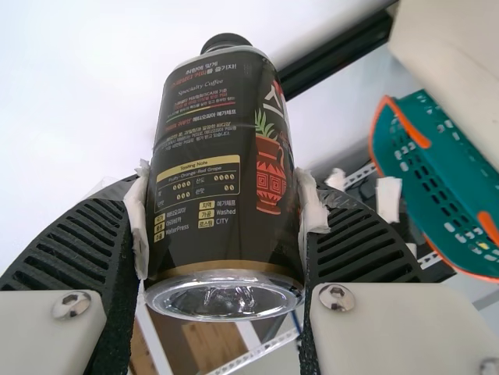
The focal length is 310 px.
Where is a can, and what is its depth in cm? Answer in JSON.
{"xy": [222, 207], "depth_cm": 9.0}
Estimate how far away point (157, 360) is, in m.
1.185
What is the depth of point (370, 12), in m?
0.515
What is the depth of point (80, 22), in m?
0.326
